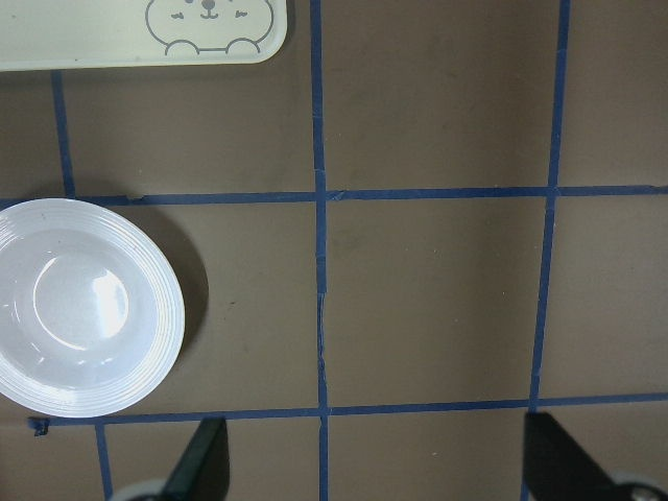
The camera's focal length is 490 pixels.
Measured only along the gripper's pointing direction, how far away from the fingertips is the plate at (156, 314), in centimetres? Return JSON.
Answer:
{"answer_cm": 31.7}
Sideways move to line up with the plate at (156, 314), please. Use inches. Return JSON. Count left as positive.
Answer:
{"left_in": 7.5}
